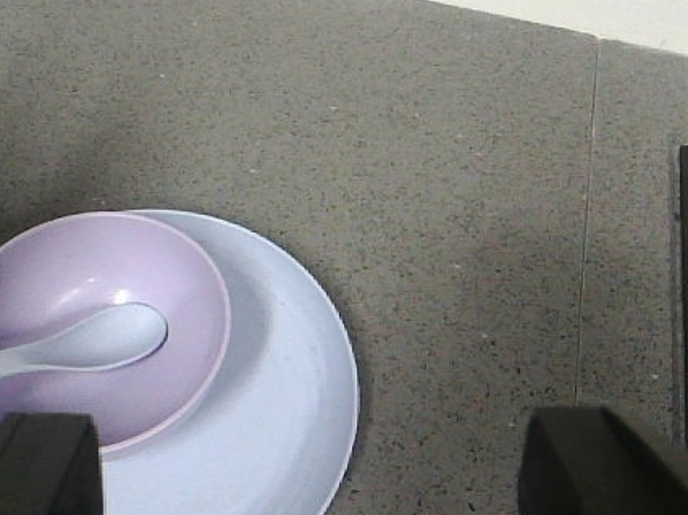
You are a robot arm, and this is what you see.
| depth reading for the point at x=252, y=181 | 0.515 meters. |
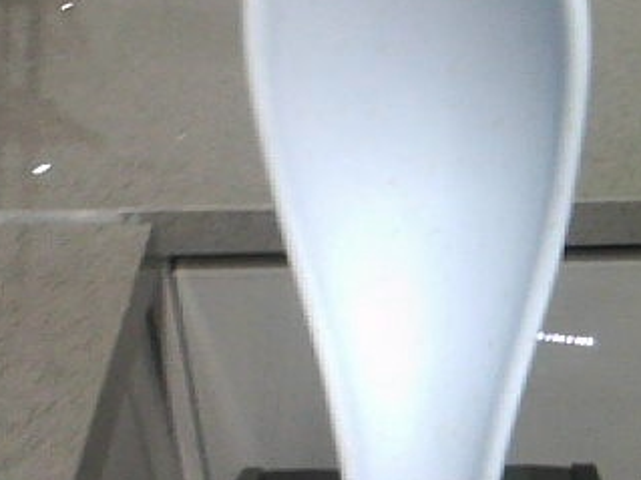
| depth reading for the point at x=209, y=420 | 0.833 meters. |
